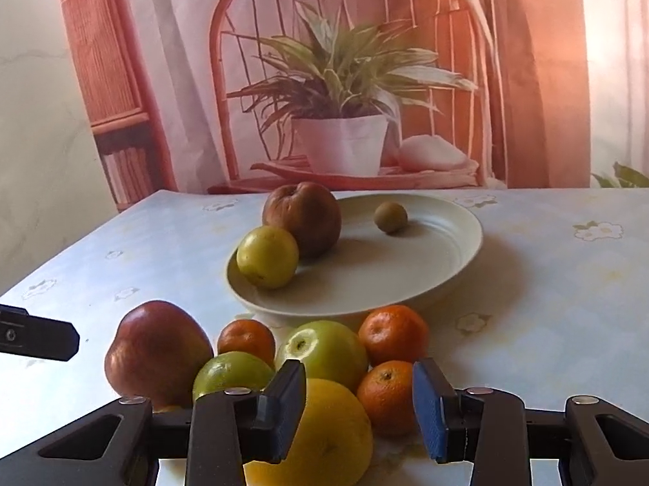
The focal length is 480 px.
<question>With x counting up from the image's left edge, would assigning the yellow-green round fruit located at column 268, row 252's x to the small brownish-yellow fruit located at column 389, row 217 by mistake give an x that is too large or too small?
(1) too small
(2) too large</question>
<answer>1</answer>
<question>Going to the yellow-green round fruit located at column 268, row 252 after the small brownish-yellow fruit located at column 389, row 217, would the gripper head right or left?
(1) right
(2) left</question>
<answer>2</answer>
